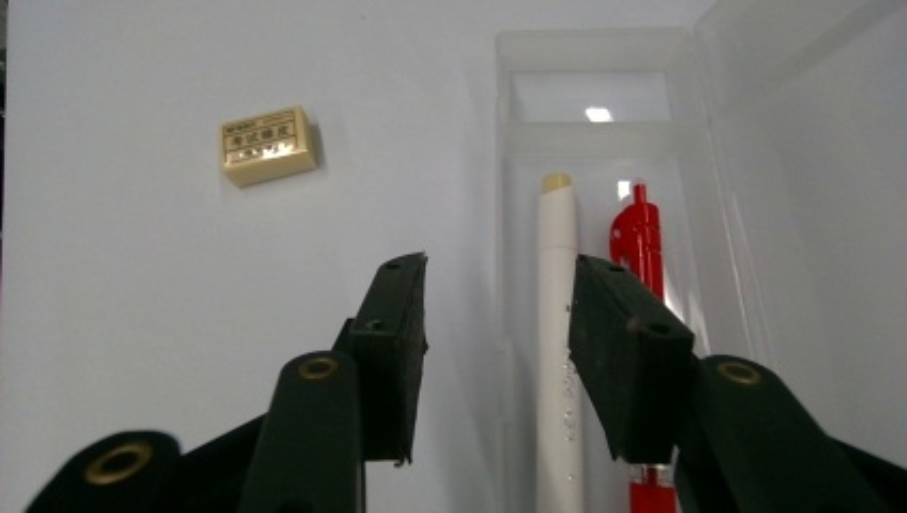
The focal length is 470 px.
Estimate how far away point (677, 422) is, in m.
0.071
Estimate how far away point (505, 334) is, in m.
0.153
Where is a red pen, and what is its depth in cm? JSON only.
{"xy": [634, 227], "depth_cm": 15.3}
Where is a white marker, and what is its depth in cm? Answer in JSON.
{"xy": [559, 475], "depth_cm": 13.6}
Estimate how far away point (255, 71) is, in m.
0.202
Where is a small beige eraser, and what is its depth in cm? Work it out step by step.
Position in the image: (266, 142)
Opposite edges: (222, 157), (311, 136)
Apparent span = sqrt((311 - 222)^2 + (157 - 136)^2) = 91 px
Physical span ≈ 3.4 cm
Depth = focal length * physical span / apparent span = 470 * 3.4 / 91 = 17.6 cm
